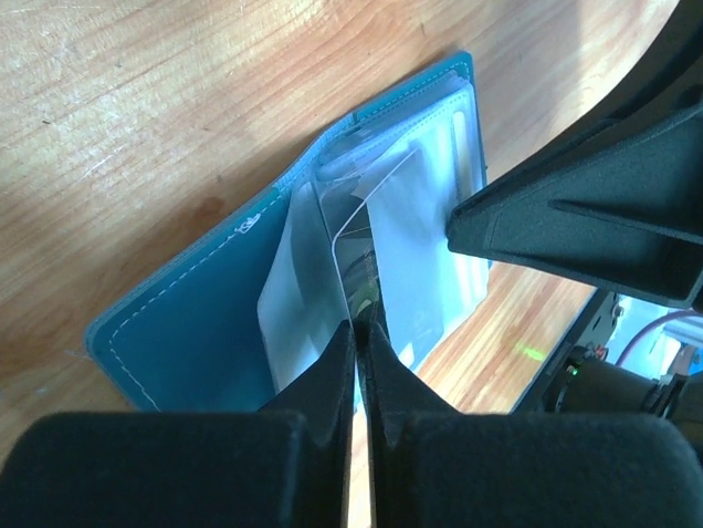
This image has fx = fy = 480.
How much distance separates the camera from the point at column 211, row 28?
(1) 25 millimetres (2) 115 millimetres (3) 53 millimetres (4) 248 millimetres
2
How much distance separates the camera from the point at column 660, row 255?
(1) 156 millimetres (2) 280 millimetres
1
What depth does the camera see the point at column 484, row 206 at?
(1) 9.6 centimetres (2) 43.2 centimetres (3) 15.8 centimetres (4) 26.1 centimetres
3
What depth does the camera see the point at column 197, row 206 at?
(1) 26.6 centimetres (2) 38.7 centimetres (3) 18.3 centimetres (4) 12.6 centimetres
4
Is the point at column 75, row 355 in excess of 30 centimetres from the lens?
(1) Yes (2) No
2
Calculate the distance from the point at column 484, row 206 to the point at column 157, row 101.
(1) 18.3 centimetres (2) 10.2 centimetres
2
